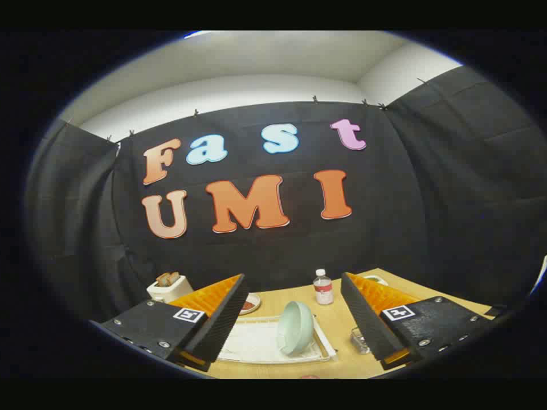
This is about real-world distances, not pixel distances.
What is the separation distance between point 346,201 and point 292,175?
0.280 m

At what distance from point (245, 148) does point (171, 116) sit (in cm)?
66.4

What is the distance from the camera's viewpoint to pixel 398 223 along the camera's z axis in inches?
29.88

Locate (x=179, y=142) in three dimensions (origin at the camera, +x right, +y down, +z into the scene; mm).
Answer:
(-485, -371, 824)

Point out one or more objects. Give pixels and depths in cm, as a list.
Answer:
- square black-and-white marker [188,315]: 6.7 cm

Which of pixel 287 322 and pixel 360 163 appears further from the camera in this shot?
pixel 360 163

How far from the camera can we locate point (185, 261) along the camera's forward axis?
78.3 cm

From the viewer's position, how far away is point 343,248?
2.577 ft

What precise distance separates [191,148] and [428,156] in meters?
1.150

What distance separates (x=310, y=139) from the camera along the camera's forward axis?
0.823 meters

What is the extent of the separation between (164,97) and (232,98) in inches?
21.75

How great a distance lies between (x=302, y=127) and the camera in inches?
32.61

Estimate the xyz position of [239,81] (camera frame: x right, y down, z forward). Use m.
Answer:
(-0.262, -0.988, 1.014)

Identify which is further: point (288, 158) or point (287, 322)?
point (288, 158)

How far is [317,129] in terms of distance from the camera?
0.828m

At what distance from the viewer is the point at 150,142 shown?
2.698 ft

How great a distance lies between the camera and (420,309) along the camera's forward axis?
2.10 inches
